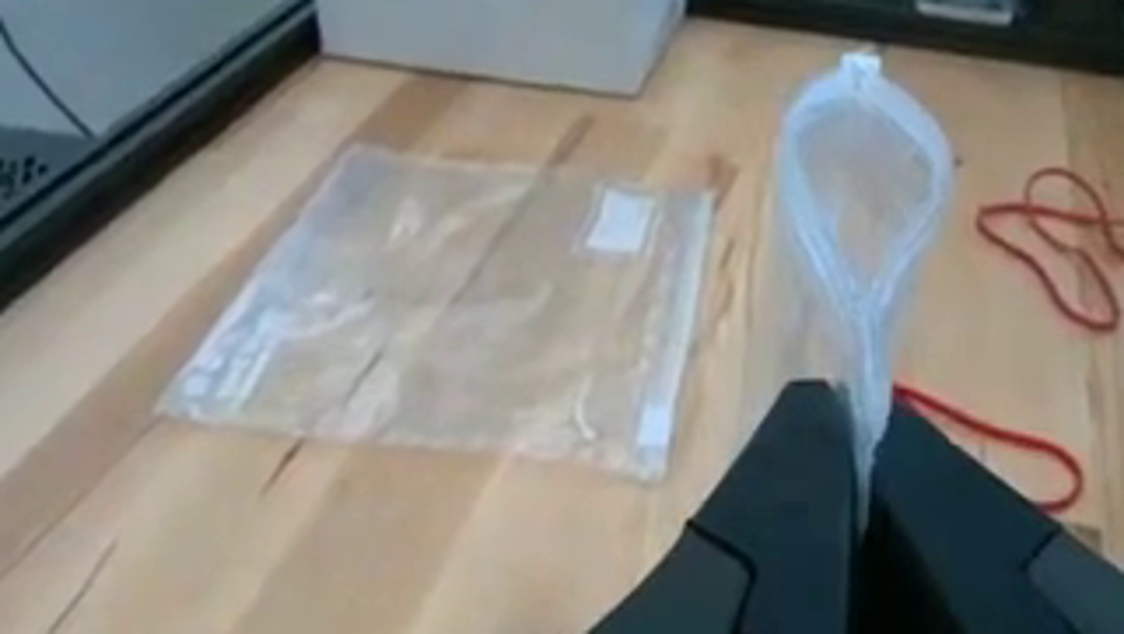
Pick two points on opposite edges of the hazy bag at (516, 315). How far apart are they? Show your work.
Physical size ≈ 15.7 cm
Edge pixels: (248, 281), (690, 337)
Apparent size = √((690 - 248)² + (337 - 281)²) = 446 px
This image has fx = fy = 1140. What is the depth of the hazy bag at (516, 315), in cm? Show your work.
Distance = focal length · physical size / apparent size = 1140 · 15.7 / 446 = 40.1 cm
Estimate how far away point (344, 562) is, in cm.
30.2
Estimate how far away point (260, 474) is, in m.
0.325
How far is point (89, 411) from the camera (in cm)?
34.2
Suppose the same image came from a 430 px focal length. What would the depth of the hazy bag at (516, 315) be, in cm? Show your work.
Distance = focal length · physical size / apparent size = 430 · 15.7 / 446 = 15.1 cm
